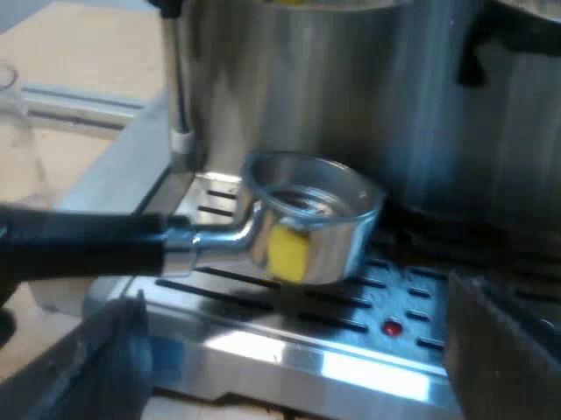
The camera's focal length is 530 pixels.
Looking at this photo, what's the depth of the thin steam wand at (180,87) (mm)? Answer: 317
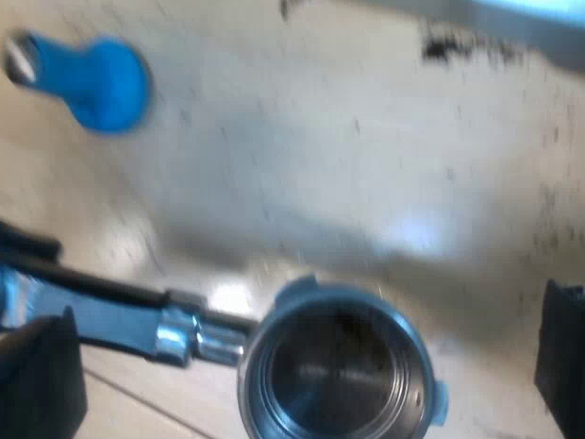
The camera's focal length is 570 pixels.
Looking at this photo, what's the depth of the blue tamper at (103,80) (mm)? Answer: 310
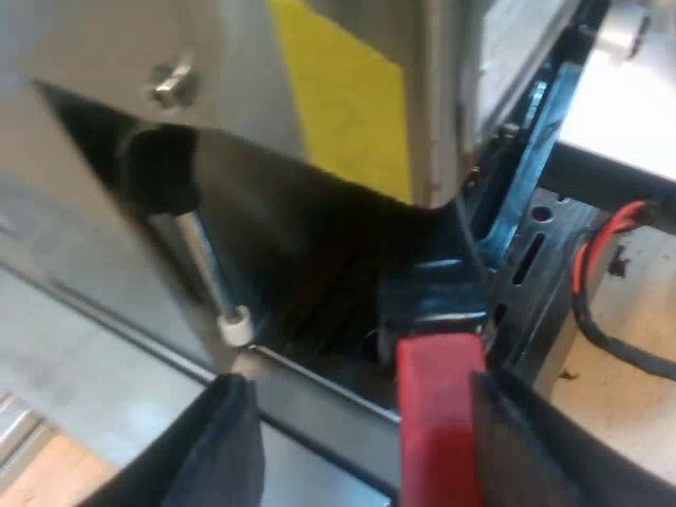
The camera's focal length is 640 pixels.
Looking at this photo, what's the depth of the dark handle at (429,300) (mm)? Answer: 160
